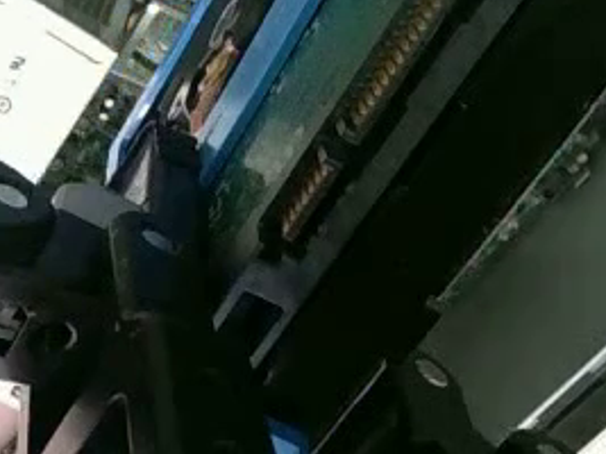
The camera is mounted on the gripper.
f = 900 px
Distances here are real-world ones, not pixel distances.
The vector from point column 459, row 3 to point column 280, row 389 has a length of 5.6 centimeters.
In camera coordinates, point column 459, row 3 has a depth of 11.1 centimeters.
The distance between the lens and point column 332, row 103 is 12.1 centimeters.
